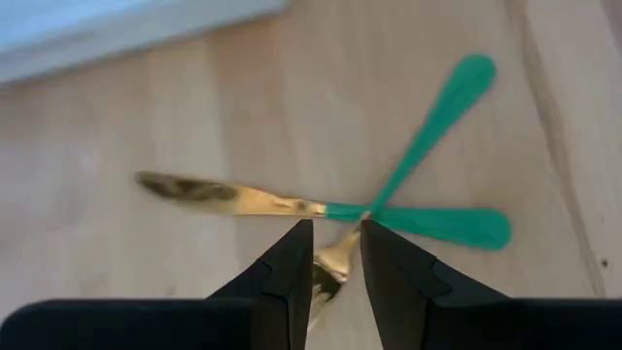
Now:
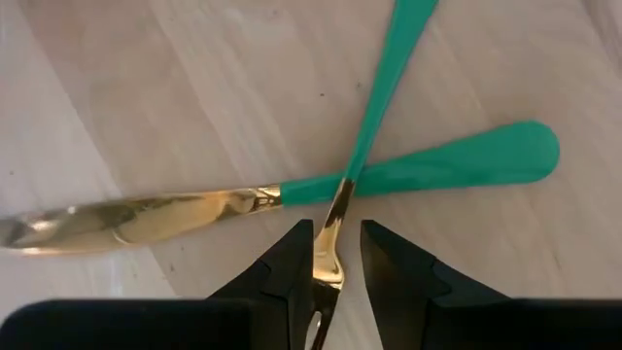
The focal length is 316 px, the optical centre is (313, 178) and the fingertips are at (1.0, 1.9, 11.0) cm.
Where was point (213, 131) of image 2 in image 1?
[294, 158]
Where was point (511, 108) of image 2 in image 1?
[487, 198]
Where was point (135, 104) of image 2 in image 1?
[253, 128]
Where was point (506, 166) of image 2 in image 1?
[474, 234]
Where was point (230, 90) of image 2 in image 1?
[312, 137]
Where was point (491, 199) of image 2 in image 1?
[460, 254]
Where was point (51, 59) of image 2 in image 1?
[215, 88]
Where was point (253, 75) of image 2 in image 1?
[327, 131]
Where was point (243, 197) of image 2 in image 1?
[302, 205]
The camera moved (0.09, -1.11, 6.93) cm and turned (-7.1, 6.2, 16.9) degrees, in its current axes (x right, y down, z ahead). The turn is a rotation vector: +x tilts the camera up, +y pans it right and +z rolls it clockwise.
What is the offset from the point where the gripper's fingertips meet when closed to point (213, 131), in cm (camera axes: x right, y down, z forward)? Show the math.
Match in image 1: (294, 158)
Lens distortion: small
With the camera's turn undone = (294, 158) rotated by (7.1, -6.2, -16.9) degrees = (248, 130)
Parallax in x = 248 − 213 = 35 px
Pixels from centre = 248 − 313 = -65 px
Depth = (focal length × move right − pixels from centre × move ahead) ÷ parallax = (316 × 0.09 − (-65) × 6.93) ÷ 35 = (28.44 − (-450.45)) ÷ 35 = 478.89 ÷ 35 = 13.7 cm
Right of the camera = (x − centre x) × depth ÷ focal length = (213 − 313) × 13.7 ÷ 316 = -4.3 cm
Down from the camera = (y − centre y) × depth ÷ focal length = (131 − 178) × 13.7 ÷ 316 = -2.0 cm
Offset = (right, down, depth) − fingertips = (-4.3, -2.0, 13.7) − (1.0, 1.9, 11.0) = (-5.3, -3.9, 2.7) cm
Between the fingers? no
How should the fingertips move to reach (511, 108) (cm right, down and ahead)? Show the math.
Match in image 1: (487, 198)
Lens distortion: small
With the camera's turn undone = (487, 198) rotated by (7.1, -6.2, -16.9) degrees = (439, 115)
Parallax in x = 439 − 511 = -72 px
Pixels from centre = 439 − 313 = 126 px
Depth = (focal length × move right − pixels from centre × move ahead) ÷ parallax = (316 × 0.09 − 126 × 6.93) ÷ (-72) = (28.44 − 873.18) ÷ (-72) = -844.74 ÷ (-72) = 11.7 cm
Right of the camera = (x − centre x) × depth ÷ focal length = (511 − 313) × 11.7 ÷ 316 = 7.3 cm
Down from the camera = (y − centre y) × depth ÷ focal length = (108 − 178) × 11.7 ÷ 316 = -2.6 cm
Offset = (right, down, depth) − fingertips = (7.3, -2.6, 11.7) − (1.0, 1.9, 11.0) = (6.3, -4.5, 0.7) cm
Between the fingers? no
